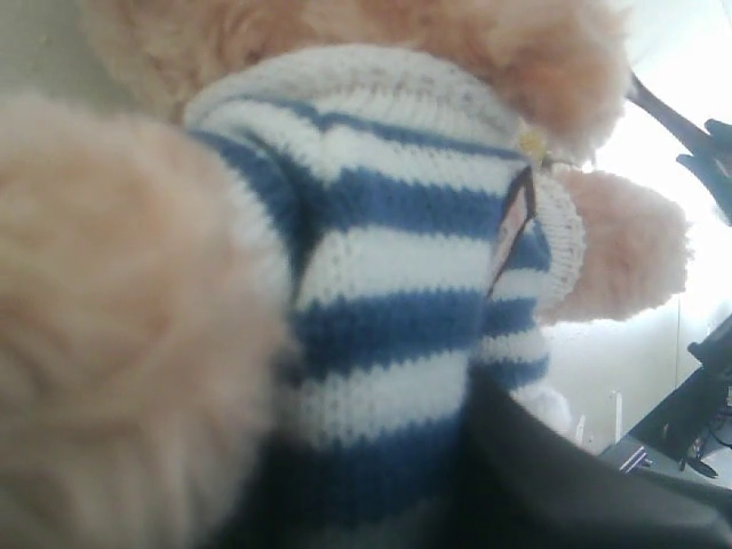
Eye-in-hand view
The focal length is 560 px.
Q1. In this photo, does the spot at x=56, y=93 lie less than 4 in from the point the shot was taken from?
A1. no

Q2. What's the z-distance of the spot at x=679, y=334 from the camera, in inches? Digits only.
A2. 32.9

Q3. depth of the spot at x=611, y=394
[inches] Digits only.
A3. 23.0

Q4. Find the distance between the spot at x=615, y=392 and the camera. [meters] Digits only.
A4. 0.599

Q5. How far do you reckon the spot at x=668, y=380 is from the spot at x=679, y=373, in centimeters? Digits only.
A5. 6.8

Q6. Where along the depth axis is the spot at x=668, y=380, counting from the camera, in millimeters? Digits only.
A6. 782

